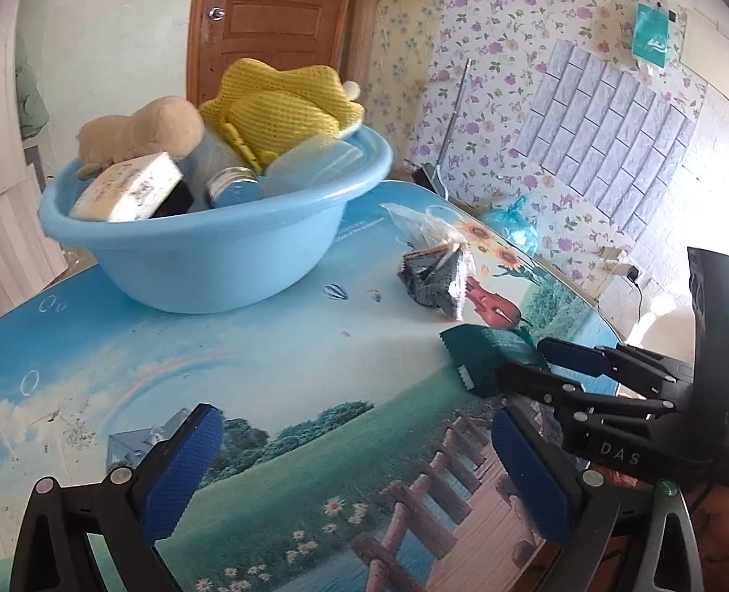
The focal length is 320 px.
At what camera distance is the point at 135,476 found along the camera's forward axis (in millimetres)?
58

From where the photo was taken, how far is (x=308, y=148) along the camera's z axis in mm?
167

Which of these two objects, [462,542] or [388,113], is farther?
[388,113]

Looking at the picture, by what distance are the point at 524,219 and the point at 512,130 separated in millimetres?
401

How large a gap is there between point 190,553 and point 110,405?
0.315ft

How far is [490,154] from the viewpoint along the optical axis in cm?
128.5

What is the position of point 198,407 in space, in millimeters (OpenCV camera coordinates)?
(-57, 38, 96)

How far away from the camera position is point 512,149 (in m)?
1.197

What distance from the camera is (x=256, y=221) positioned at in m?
0.119

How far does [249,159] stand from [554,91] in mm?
1353

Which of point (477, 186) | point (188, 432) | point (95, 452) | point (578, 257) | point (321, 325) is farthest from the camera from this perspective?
point (477, 186)

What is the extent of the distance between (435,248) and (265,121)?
15.1 cm

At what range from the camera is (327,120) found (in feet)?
0.590

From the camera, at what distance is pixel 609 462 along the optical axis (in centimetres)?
9.5

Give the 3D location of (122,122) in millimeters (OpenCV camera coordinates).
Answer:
(-145, -109, 132)

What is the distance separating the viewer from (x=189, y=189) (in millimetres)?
159

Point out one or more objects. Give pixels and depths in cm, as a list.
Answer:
- light blue basin (207, 257): 13.8 cm

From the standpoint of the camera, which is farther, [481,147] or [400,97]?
[400,97]
